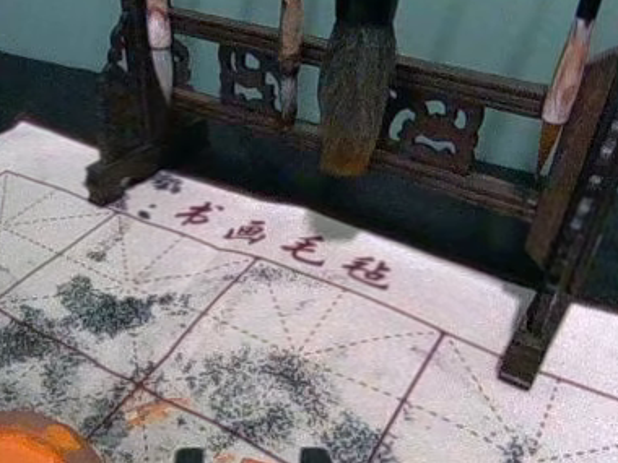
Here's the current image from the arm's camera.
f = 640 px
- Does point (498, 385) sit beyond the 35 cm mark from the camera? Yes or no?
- No.
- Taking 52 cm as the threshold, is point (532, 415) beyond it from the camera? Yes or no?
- No.
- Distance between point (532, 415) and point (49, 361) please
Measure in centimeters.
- 20.6 cm.
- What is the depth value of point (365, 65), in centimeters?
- 26.7 cm.
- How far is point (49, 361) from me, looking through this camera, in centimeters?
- 27.5 cm.
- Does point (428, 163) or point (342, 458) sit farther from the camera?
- Point (428, 163).
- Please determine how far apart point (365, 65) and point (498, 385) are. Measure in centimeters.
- 14.3 cm.
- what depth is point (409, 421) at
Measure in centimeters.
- 25.6 cm.
